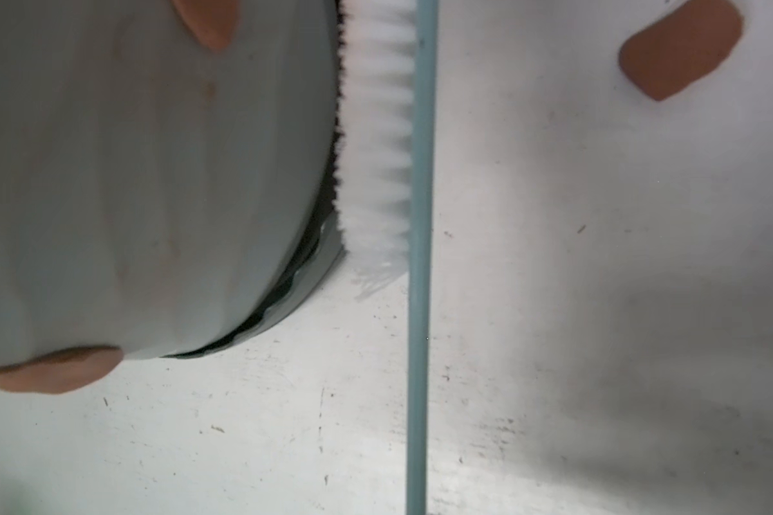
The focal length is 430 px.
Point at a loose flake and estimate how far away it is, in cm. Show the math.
Position in the image: (681, 47)
Edge pixels: (664, 15), (705, 76)
Span in pixels = sqrt((705 - 664)^2 + (76 - 15)^2) = 73 px
True span: about 1.9 cm
Depth = focal length * true span / span in pixels = 430 * 1.9 / 73 = 11.2 cm
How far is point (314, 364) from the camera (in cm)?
18.2
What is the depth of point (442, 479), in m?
0.157
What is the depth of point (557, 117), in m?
0.135
